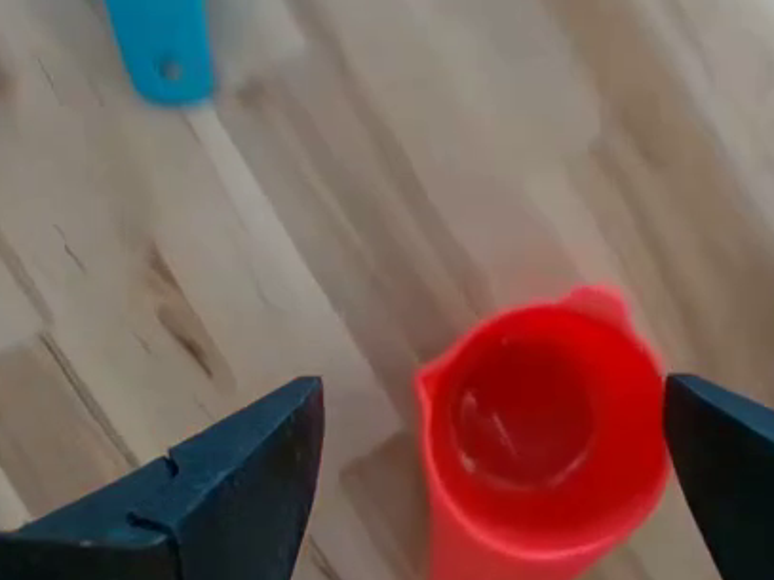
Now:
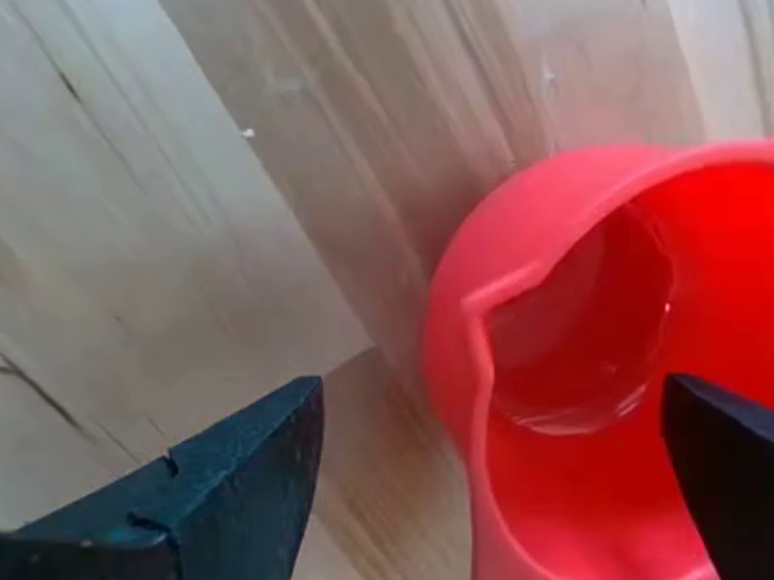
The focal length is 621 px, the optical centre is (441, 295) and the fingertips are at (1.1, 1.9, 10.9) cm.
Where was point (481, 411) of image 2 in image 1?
[426, 439]
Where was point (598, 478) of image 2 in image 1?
[539, 515]
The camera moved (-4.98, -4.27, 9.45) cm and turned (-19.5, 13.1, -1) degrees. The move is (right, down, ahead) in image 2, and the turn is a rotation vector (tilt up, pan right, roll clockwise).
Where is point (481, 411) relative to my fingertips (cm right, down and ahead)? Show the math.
Same point in image 1: (426, 439)
Lens distortion: small
Without the rotation = (426, 439) rotated by (19.5, -13.1, 1) degrees = (280, 224)
Parallax in x = 280 − 481 = -201 px
Pixels from centre = 280 − 441 = -161 px
Depth = (focal length × move right − pixels from centre × move ahead) ÷ parallax = (621 × (-4.98) − (-161) × 9.45) ÷ (-201) = (-3092.58 − (-1521.45)) ÷ (-201) = -1571.13 ÷ (-201) = 7.8 cm
Right of the camera = (x − centre x) × depth ÷ focal length = (481 − 441) × 7.8 ÷ 621 = 0.5 cm
Down from the camera = (y − centre y) × depth ÷ focal length = (411 − 295) × 7.8 ÷ 621 = 1.5 cm
Offset = (right, down, depth) − fingertips = (0.5, 1.5, 7.8) − (1.1, 1.9, 10.9) = (-0.6, -0.4, -3.1) cm
Between the fingers? maybe
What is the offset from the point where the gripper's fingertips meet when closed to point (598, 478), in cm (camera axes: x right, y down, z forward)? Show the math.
Same point in image 1: (539, 515)
Lens distortion: small
Without the rotation = (539, 515) rotated by (19.5, -13.1, 1) degrees = (391, 294)
Parallax in x = 391 − 598 = -207 px
Pixels from centre = 391 − 441 = -50 px
Depth = (focal length × move right − pixels from centre × move ahead) ÷ parallax = (621 × (-4.98) − (-50) × 9.45) ÷ (-207) = (-3092.58 − (-472.5)) ÷ (-207) = -2620.08 ÷ (-207) = 12.7 cm
Right of the camera = (x − centre x) × depth ÷ focal length = (598 − 441) × 12.7 ÷ 621 = 3.2 cm
Down from the camera = (y − centre y) × depth ÷ focal length = (478 − 295) × 12.7 ÷ 621 = 3.7 cm
Offset = (right, down, depth) − fingertips = (3.2, 3.7, 12.7) − (1.1, 1.9, 10.9) = (2.1, 1.8, 1.8) cm
Between the fingers? no
